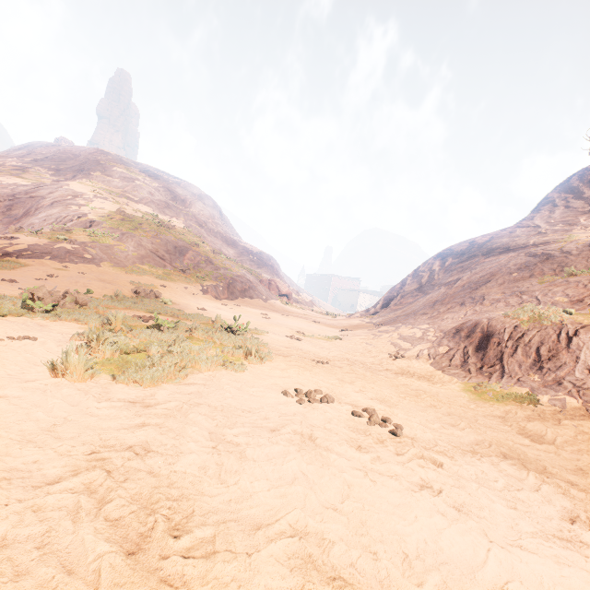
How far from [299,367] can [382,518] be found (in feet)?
14.4

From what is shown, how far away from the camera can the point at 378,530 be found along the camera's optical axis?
206 centimetres

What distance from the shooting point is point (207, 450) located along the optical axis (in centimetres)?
263

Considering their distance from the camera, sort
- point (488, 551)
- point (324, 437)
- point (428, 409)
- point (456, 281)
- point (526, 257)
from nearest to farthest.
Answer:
point (488, 551) < point (324, 437) < point (428, 409) < point (526, 257) < point (456, 281)

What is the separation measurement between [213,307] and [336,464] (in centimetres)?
1457

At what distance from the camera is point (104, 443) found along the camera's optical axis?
245cm

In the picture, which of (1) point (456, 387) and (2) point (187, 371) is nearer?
(2) point (187, 371)

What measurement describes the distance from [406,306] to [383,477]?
24062mm

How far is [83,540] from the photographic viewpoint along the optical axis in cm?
155

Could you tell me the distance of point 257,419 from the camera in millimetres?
3482

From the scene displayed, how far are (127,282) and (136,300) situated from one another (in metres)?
4.45

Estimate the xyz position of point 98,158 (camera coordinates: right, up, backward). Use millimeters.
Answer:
(-38426, 26727, -57594)

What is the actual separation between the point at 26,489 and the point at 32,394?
155 cm

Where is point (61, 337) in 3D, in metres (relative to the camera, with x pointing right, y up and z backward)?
(-4.09, -0.75, -5.16)

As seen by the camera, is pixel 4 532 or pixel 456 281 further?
pixel 456 281

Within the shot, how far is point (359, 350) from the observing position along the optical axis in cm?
1052

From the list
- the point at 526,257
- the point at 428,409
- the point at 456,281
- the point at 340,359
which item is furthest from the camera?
the point at 456,281

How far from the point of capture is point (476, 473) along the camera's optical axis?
322 cm

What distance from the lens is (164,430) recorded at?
112 inches

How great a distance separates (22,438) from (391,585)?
110 inches

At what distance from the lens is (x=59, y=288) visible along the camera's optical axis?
37.6ft

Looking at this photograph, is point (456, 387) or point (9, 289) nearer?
point (456, 387)

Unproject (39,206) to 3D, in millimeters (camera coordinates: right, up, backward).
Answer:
(-25270, 8788, -29141)
